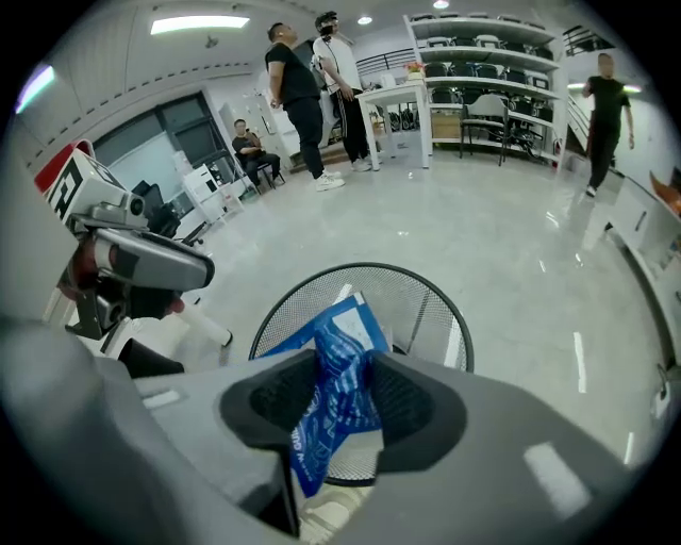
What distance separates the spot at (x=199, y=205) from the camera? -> 198.7 centimeters.
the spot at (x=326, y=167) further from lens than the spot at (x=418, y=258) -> Yes.
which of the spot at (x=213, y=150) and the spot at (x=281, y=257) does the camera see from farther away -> The spot at (x=213, y=150).
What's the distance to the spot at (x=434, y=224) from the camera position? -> 65.0 centimeters.
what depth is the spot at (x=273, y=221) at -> 118.4 centimeters.
